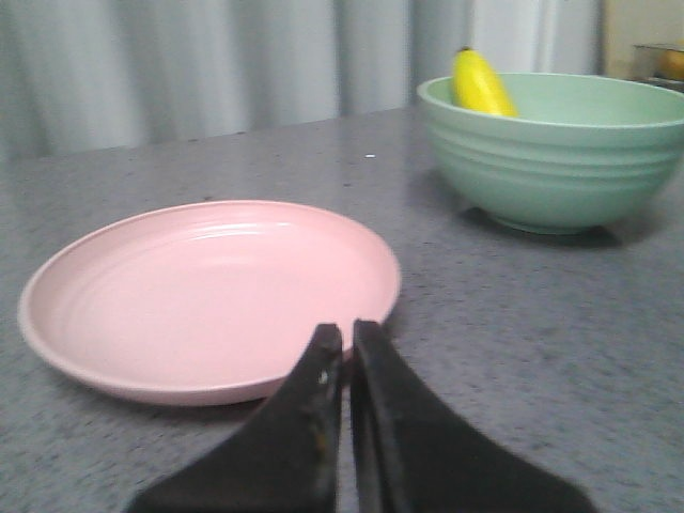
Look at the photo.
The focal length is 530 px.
Q: how far is it the surface at x=609, y=350 to the surface at x=475, y=395
A: 3.5 in B: 5.4 in C: 2.3 in D: 1.5 in
A: A
Q: how far is it the surface at x=13, y=331 to the surface at x=441, y=290
A: 9.6 in B: 6.5 in
A: A
Q: how far is it the surface at x=78, y=317 to the surface at x=630, y=36
A: 41.9 in B: 189.8 in C: 89.2 in
A: A
Q: Okay, the surface at x=13, y=331 versus the surface at x=441, y=290: which one's closer to the camera?
A: the surface at x=441, y=290 B: the surface at x=13, y=331
A: B
